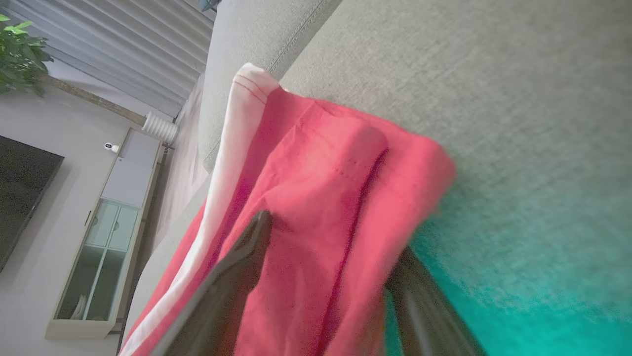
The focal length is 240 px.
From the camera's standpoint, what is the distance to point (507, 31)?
0.083 metres

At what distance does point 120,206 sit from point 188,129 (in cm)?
105.8

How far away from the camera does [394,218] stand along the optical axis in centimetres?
7.1

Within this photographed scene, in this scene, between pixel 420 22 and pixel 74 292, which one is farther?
pixel 74 292

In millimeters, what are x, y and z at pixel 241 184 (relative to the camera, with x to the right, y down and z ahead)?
(-47, -8, 152)

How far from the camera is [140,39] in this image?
289.9cm

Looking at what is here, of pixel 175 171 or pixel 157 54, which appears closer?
pixel 175 171

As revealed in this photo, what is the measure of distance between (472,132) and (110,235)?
2.521 metres

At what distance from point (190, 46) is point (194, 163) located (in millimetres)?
2088

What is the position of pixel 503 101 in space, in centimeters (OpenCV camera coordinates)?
(6.1, -3.1, 7.7)

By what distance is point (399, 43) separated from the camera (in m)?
0.122

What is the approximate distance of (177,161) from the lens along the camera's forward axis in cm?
253.7

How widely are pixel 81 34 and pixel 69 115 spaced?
1.091m

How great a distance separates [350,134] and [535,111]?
5.5cm

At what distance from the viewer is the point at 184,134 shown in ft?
8.895

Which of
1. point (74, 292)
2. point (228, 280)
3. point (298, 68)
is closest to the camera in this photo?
point (228, 280)

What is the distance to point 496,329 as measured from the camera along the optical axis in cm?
6.3

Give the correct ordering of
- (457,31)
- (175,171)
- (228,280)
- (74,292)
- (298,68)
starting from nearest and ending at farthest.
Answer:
(228,280)
(457,31)
(298,68)
(74,292)
(175,171)

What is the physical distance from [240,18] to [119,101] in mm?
3633

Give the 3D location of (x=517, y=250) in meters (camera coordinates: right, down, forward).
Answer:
(0.054, 0.014, 0.064)

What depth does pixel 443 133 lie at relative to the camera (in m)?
0.089

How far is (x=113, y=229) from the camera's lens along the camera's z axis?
6.394ft

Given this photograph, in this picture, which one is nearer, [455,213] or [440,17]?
[455,213]
